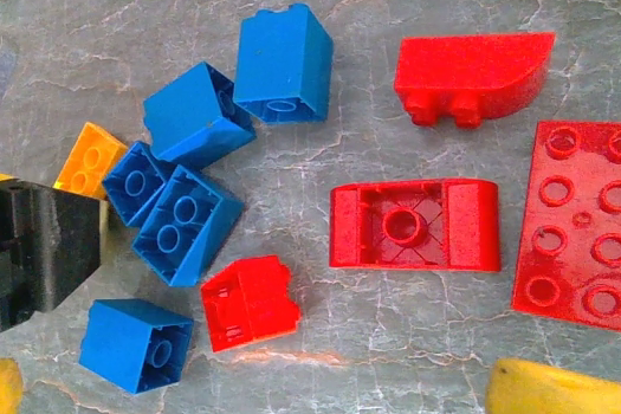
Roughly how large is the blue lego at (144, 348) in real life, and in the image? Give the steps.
Real size ≈ 4.9 cm
Endpoints: (86, 333), (184, 358)
Apparent size = √((184 - 86)² + (358 - 333)²) = 101 px
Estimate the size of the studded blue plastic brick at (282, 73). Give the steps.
Real size ≈ 5.1 cm
Endpoints: (279, 122), (288, 7)
Apparent size = √((288 - 279)² + (122 - 7)²) = 115 px
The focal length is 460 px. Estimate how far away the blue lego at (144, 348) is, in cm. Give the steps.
Distance = focal length × real size / apparent size = 460 × 4.9 / 101 = 22.3 cm
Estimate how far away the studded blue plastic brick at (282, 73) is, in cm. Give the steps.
Distance = focal length × real size / apparent size = 460 × 5.1 / 115 = 20.4 cm
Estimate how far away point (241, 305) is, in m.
0.193
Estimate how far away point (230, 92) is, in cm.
22.6
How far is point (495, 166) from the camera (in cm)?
17.4
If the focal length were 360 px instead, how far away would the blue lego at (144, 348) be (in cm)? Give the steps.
Distance = focal length × real size / apparent size = 360 × 4.9 / 101 = 17.5 cm
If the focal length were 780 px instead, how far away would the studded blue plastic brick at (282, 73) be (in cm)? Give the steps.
Distance = focal length × real size / apparent size = 780 × 5.1 / 115 = 34.6 cm
